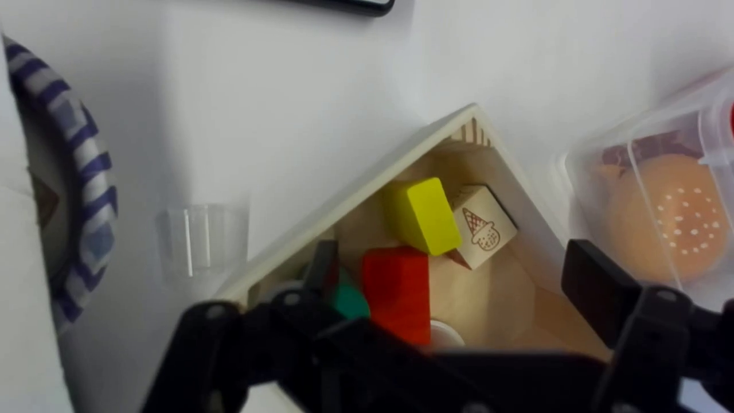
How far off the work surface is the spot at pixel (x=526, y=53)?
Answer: ~0 millimetres
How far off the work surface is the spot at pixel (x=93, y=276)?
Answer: ~38 millimetres
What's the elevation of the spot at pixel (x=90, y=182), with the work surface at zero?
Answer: ~39 millimetres
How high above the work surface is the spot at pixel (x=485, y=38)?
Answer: ~0 millimetres
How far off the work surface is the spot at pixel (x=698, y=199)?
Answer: ~38 millimetres
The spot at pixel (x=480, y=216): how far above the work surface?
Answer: ~32 millimetres
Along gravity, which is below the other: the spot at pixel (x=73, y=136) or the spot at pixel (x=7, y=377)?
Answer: the spot at pixel (x=73, y=136)
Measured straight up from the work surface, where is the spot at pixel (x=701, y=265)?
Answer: ~36 millimetres
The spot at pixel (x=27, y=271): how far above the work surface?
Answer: ~60 millimetres
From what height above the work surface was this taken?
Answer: ~225 millimetres
